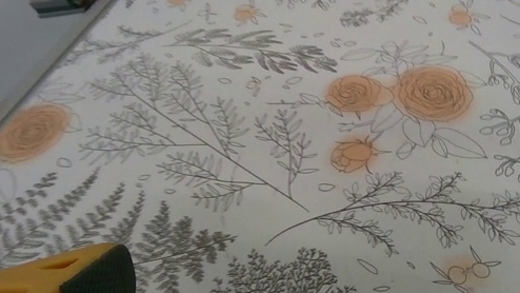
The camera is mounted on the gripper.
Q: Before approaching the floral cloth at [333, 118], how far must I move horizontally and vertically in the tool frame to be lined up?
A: Right 2mm; down 23mm
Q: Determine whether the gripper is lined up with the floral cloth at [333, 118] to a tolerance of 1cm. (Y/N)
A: N
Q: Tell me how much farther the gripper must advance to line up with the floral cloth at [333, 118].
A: Roughly 118mm
